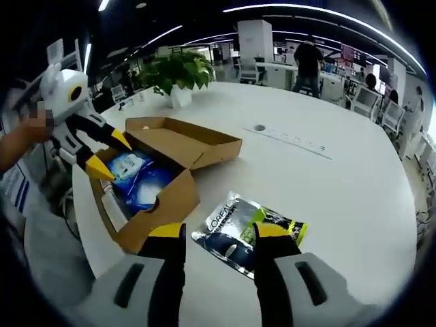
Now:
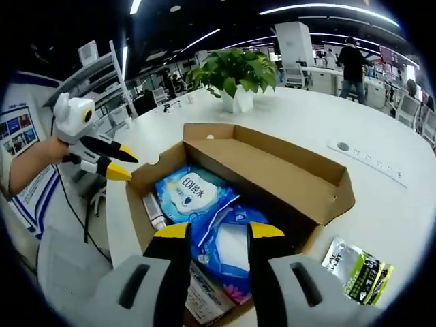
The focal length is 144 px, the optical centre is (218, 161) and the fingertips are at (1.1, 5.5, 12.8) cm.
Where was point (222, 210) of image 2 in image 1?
[142, 171]
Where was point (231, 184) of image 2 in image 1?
[153, 157]
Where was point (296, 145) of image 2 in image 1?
[205, 127]
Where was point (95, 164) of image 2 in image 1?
[74, 156]
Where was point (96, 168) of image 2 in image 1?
[75, 160]
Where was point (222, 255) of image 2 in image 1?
[140, 199]
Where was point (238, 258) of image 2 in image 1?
[149, 199]
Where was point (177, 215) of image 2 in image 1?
[119, 181]
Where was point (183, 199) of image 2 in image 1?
[123, 171]
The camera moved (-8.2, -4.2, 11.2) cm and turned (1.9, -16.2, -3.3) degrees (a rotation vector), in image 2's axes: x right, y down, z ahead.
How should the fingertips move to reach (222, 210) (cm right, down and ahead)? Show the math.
Match in image 1: (142, 171)
Lens distortion: small
Without the rotation = (142, 171) rotated by (-1.9, 16.2, 3.3) degrees = (188, 172)
Parallax in y = 172 - 210 = -38 px
Pixels from centre = 172 - 161 = 11 px
Depth = (focal length × move down - pixels from centre × move ahead) / parallax = (144 × (-4.2) - 11 × 11.2) / (-38) = (-604.8 - 123.2) / (-38) = -728 / (-38) = 19.2 cm
Right of the camera ≈ 0.5 cm
Down from the camera ≈ 6.9 cm
From the fingertips = (right, down, depth) - fingertips = (0.5, 6.9, 19.2) - (1.1, 5.5, 12.8) = (-0.6, 1.4, 6.4) cm
Between the fingers? no
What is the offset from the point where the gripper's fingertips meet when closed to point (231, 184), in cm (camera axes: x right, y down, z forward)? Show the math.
Match in image 1: (153, 157)
Lens distortion: too large to triangulate
Depth ≈ 21.2 cm
Right of the camera ≈ 2.0 cm
Down from the camera ≈ 3.6 cm
From the fingertips = (right, down, depth) - fingertips = (2.0, 3.6, 21.2) - (1.1, 5.5, 12.8) = (0.9, -1.9, 8.4) cm
Between the fingers? no
